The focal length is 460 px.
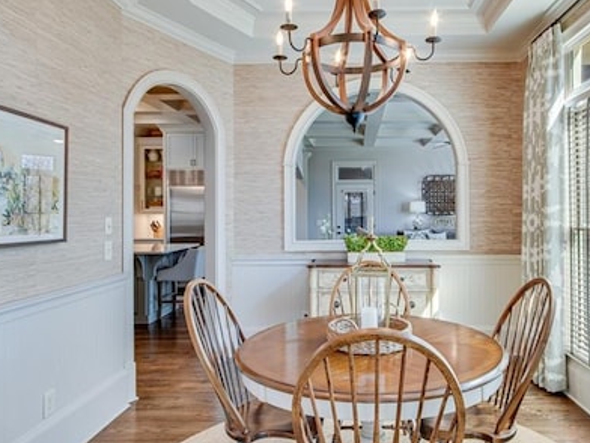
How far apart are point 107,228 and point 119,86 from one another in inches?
39.3

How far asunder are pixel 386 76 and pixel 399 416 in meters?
1.58

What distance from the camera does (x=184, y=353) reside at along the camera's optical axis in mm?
4718

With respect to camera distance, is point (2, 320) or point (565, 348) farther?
point (565, 348)

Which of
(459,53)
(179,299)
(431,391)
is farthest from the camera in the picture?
(179,299)

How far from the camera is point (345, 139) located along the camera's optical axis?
9463 millimetres

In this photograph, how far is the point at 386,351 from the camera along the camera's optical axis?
189 centimetres

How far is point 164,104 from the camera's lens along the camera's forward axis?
601 centimetres

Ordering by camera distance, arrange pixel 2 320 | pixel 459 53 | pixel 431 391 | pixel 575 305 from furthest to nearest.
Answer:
pixel 459 53 > pixel 575 305 > pixel 2 320 > pixel 431 391

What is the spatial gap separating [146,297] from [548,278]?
14.7 feet

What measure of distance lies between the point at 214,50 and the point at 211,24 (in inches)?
19.2

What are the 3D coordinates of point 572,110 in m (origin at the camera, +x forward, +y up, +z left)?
(3.09, 0.81, -2.04)

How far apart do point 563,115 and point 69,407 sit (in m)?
3.78

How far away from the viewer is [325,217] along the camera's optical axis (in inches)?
399

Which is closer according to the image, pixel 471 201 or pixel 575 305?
pixel 575 305

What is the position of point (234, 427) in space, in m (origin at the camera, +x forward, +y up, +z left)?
(1.99, -0.83, 0.23)

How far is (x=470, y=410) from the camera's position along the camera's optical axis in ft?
6.74

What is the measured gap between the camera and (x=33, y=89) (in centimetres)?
263

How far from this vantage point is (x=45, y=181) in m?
2.70

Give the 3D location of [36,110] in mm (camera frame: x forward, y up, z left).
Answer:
(2650, 593, 1339)

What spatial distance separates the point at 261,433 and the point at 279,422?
3.6 inches

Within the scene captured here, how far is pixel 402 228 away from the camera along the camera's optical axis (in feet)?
31.9

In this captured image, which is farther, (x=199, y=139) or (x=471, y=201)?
(x=199, y=139)
